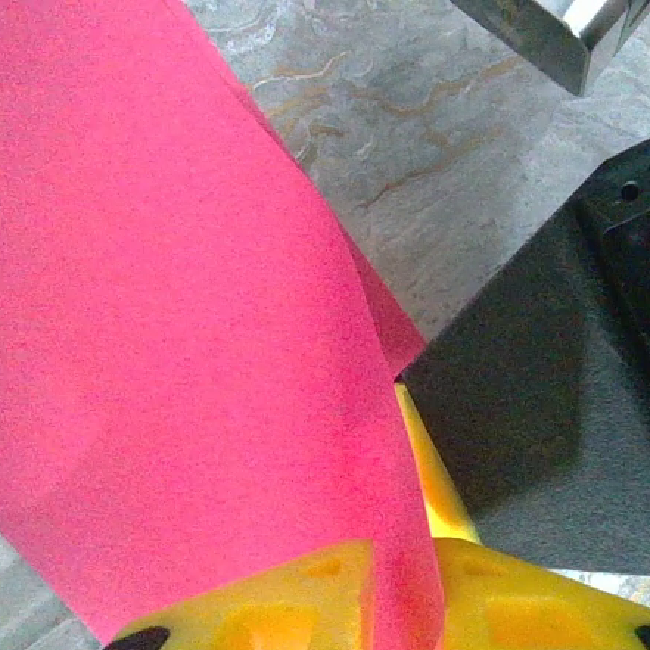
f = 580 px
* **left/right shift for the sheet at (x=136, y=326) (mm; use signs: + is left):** 56
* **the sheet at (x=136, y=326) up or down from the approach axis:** up
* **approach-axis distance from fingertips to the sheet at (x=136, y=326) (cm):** 4
